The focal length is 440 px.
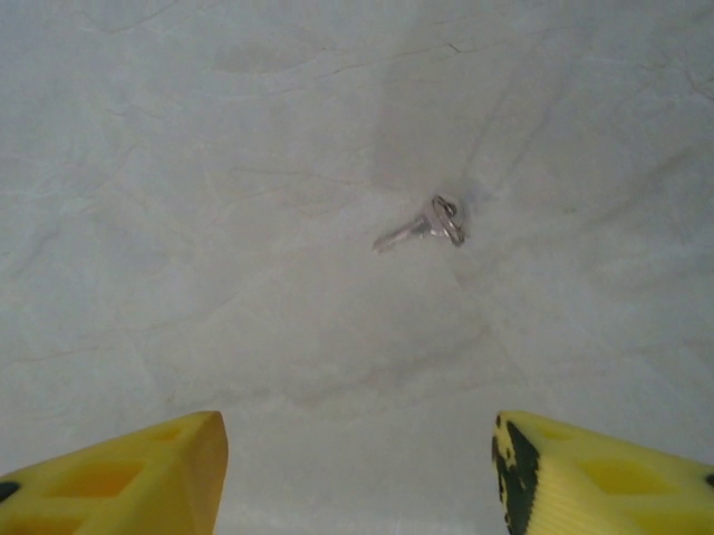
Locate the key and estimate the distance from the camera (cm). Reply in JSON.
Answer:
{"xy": [415, 229], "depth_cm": 18.0}

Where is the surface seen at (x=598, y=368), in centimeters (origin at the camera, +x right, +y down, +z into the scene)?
(9.5, 3.8, 16.7)

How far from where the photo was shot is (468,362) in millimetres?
178

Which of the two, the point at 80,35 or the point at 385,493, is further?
the point at 80,35

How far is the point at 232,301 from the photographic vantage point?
0.201 meters

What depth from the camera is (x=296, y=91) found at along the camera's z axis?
189 millimetres

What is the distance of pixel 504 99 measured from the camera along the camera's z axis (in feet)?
0.559

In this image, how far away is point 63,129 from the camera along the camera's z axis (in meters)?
0.218

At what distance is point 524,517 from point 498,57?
15.9cm

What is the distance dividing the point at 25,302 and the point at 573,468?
0.263 meters

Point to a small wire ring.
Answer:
(449, 221)

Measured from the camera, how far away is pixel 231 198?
19.9cm

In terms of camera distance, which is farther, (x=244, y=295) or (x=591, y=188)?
(x=244, y=295)

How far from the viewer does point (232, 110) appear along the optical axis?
19.7 cm

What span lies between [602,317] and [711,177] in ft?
0.202

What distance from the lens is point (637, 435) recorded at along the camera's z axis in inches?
6.48

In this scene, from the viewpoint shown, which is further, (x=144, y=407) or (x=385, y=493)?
(x=144, y=407)

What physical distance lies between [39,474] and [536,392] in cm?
16.1

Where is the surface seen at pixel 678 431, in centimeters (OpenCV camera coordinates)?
(12.2, 6.1, 16.1)
